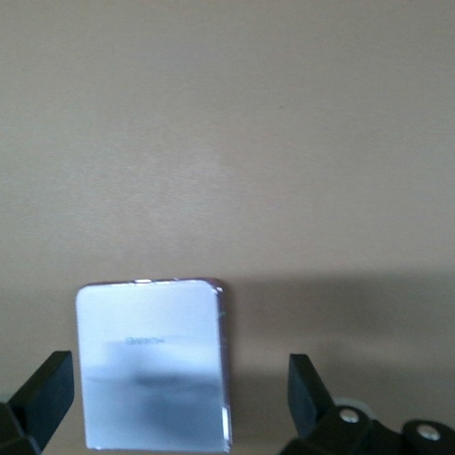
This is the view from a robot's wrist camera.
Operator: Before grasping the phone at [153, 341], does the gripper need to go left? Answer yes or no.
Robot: yes
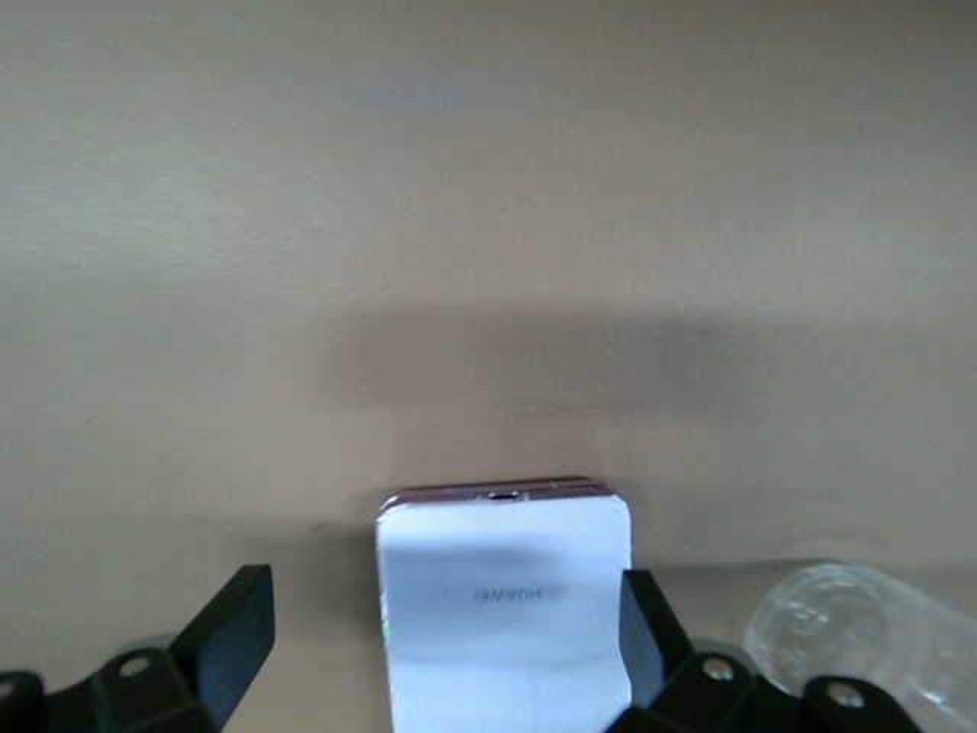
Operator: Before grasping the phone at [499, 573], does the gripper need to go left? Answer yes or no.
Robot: no
